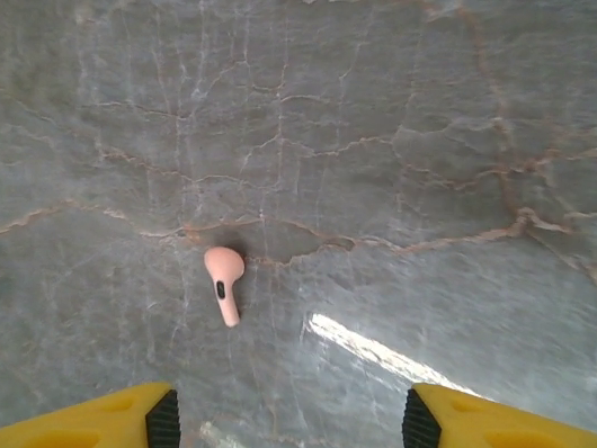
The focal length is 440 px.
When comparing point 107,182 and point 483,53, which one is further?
point 107,182

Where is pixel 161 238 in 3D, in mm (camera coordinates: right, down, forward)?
(-60, 6, 190)

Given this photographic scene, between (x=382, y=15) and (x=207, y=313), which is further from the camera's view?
(x=207, y=313)

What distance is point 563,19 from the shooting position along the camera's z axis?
12.2 cm

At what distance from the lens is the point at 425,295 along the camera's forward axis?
5.83 inches

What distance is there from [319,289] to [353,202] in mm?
35

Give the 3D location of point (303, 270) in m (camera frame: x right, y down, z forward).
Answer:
(0.002, 0.018, 0.165)

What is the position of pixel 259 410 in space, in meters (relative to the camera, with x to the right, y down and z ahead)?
(-0.016, 0.079, 0.183)

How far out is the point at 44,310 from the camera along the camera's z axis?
0.757ft

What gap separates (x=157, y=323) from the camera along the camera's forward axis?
0.652ft

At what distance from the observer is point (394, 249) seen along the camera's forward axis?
0.492ft

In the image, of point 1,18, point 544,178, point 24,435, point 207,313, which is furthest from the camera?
point 1,18

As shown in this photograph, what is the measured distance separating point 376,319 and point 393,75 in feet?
0.270

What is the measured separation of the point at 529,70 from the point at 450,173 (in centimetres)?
3.6

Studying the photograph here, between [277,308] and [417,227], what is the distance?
0.206ft

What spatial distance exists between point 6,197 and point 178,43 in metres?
0.135

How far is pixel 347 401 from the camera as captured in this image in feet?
0.543

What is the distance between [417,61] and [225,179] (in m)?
0.081

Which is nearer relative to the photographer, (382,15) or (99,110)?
(382,15)

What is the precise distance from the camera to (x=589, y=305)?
129 mm

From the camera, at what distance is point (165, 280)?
193 millimetres

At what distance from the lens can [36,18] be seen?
0.200m

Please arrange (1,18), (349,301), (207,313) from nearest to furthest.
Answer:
(349,301) < (207,313) < (1,18)
